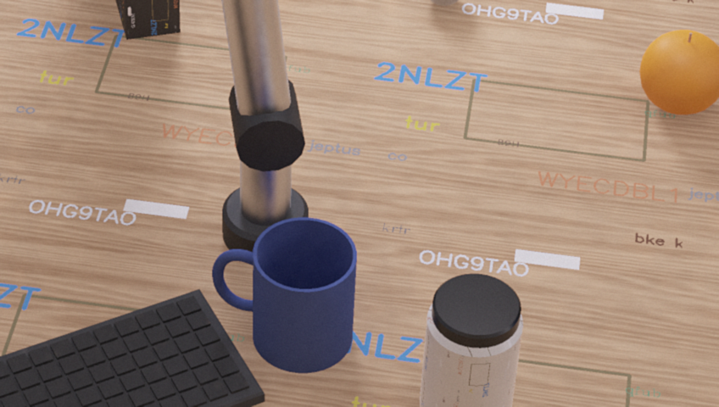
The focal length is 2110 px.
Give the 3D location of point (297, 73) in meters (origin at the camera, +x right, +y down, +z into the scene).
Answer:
(-0.060, -0.125, 2.031)

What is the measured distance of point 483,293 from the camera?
1657 millimetres

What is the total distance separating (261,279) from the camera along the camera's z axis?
1705mm

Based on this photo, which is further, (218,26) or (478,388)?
(218,26)

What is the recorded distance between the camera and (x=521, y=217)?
1.90 meters

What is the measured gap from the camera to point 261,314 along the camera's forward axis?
1734mm

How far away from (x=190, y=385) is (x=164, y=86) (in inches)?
15.36

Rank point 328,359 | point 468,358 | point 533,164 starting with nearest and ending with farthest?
point 468,358 < point 328,359 < point 533,164

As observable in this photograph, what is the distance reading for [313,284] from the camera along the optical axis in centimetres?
180.1

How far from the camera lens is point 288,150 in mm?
1760

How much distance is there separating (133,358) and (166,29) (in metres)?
0.43

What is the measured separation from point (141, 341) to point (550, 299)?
1.169ft

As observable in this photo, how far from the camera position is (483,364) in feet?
5.39

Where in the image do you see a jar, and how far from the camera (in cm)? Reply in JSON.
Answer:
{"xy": [471, 343], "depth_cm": 163.0}

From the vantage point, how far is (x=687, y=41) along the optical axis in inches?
77.54

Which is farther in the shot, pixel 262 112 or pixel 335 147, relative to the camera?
pixel 335 147

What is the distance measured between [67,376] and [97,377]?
0.079 feet

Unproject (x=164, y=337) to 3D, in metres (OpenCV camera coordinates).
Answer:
(-0.163, 0.111, 1.759)
